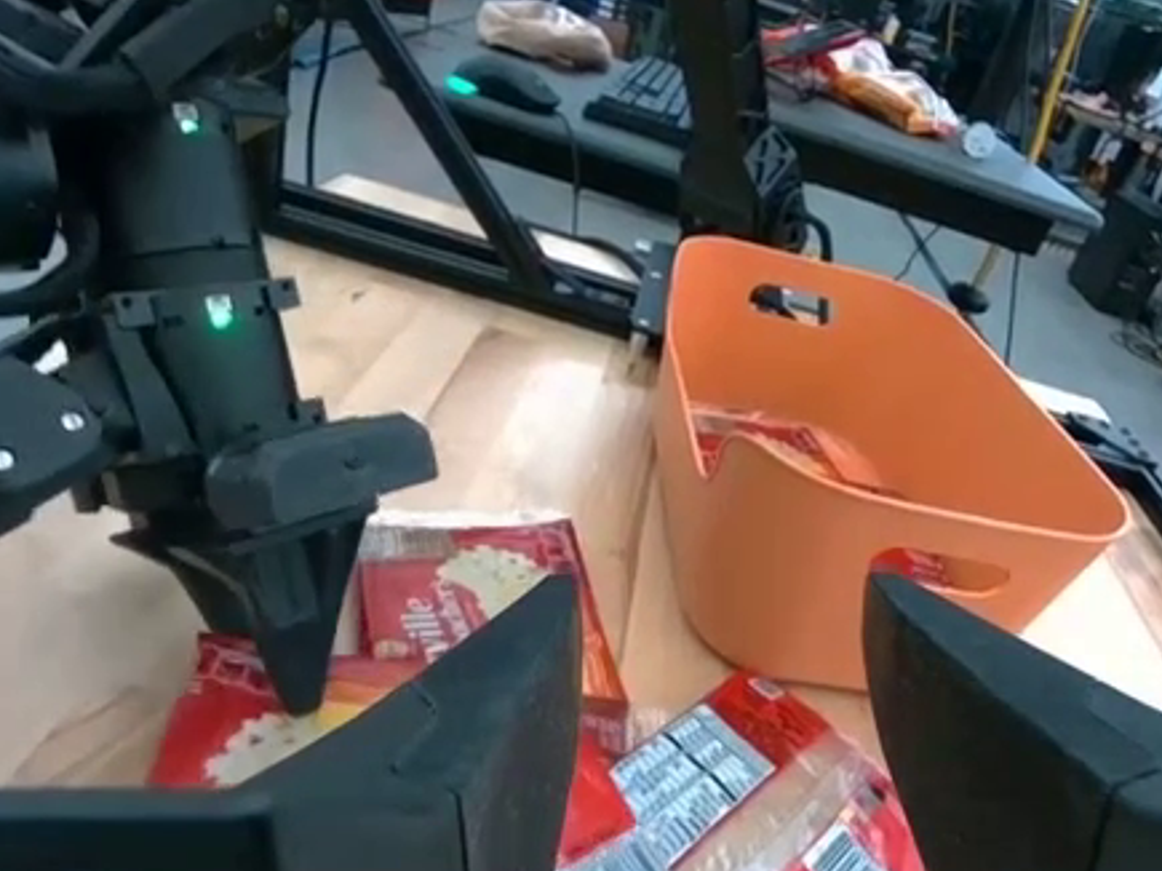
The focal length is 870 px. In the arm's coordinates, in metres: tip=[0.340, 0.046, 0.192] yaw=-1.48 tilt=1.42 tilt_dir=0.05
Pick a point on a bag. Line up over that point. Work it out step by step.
Bag: at (431, 599)
Going straight down, the gripper lands: below the image
Gap right in the image ≈ -0.054 m
Gap up in the image ≈ 0.207 m
Image right, in the arm's axes = (cos(yaw), sin(yaw)) = (cos(-1.48), sin(-1.48)) = (0.091, -0.996)
Image up, in the arm's axes = (-sin(yaw), cos(yaw)) = (0.996, 0.091)
Move = gap right × image right + gap up × image up = -0.054 × (0.091, -0.996) + 0.207 × (0.996, 0.091) = (0.201, 0.073) m
Target = tip + move = (0.340, 0.046) + (0.201, 0.073) = (0.541, 0.119) m
Length of the move = √(0.201² + 0.073²) = 0.214 m
Already lined up (within 0.02 m)? 0.214 ≥ 0.02, so no
